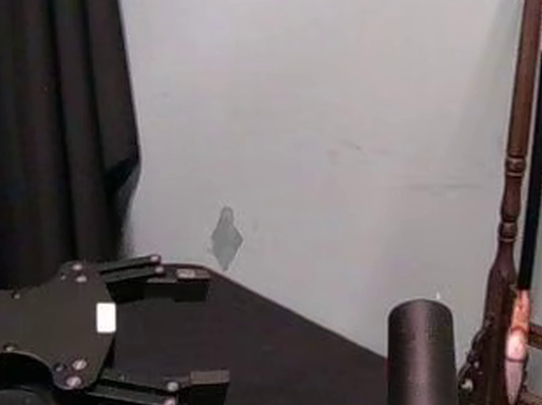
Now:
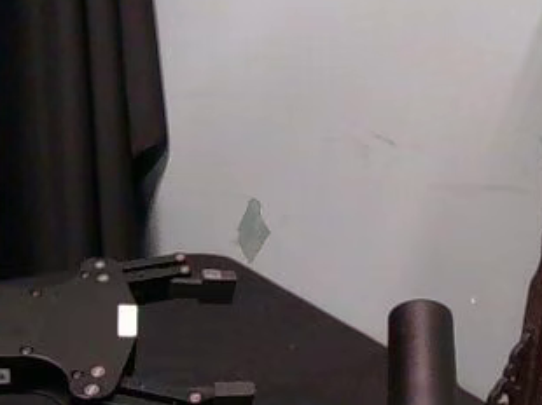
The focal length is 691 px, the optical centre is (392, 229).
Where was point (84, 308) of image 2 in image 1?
[64, 307]
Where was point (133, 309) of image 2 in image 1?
[111, 307]
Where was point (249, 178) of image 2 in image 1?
[221, 188]
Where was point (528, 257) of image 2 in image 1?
[487, 249]
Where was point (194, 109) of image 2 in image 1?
[166, 122]
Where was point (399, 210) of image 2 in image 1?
[366, 212]
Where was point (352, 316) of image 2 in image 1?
[323, 317]
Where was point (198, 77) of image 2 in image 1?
[168, 91]
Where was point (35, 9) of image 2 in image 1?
[5, 28]
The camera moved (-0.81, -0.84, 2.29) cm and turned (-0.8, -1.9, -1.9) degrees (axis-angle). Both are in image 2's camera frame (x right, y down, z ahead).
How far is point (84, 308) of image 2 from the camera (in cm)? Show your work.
Same point in image 1: (64, 307)
Lens distortion: small
Corrected for the turn = (64, 307) rotated by (0.8, 1.9, 1.9) degrees = (90, 286)
Parallax in y = 286 - 308 = -22 px
Pixels from centre = 286 - 229 = 57 px
Depth = (focal length * move down - pixels from centre * move ahead) / parallax = (691 * (-0.84) - 57 * 2.29) / (-22) = (-580.44 - 130.53) / (-22) = -710.97 / (-22) = 32.3 cm
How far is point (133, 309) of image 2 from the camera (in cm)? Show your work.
Same point in image 1: (111, 307)
Lens distortion: small
Corrected for the turn = (111, 307) rotated by (0.8, 1.9, 1.9) degrees = (135, 287)
Parallax in y = 287 - 309 = -22 px
Pixels from centre = 287 - 229 = 58 px
Depth = (focal length * move down - pixels from centre * move ahead) / parallax = (691 * (-0.84) - 58 * 2.29) / (-22) = (-580.44 - 132.82) / (-22) = -713.26 / (-22) = 32.4 cm
